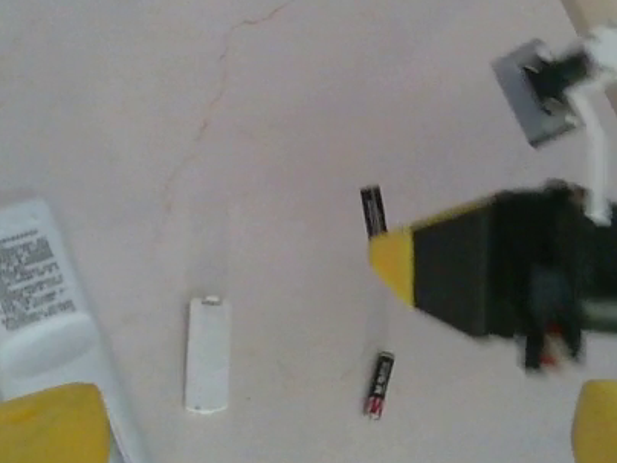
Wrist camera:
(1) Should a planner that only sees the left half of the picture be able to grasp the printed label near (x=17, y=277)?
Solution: yes
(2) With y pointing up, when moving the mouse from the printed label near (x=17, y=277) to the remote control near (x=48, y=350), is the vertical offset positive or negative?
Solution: negative
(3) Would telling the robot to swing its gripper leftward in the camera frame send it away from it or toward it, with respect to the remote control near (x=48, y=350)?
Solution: toward it
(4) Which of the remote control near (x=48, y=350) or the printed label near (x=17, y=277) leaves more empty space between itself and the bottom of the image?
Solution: the printed label
